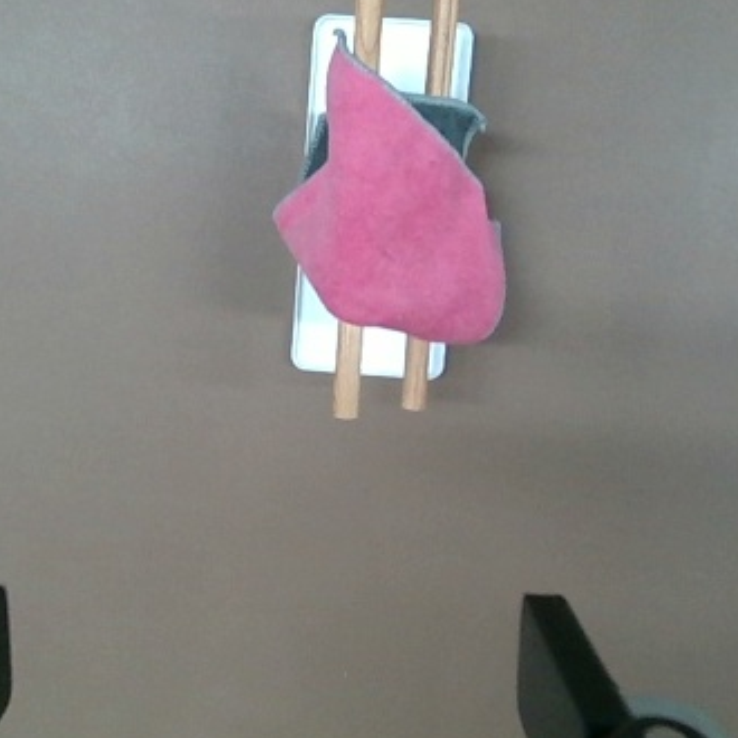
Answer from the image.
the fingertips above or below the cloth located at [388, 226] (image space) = Below.
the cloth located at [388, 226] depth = 47.2 centimeters.
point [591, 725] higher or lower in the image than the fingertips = Lower.
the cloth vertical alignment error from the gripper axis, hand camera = Up by 8.2 centimeters.
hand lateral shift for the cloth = Right by 4.5 centimeters.
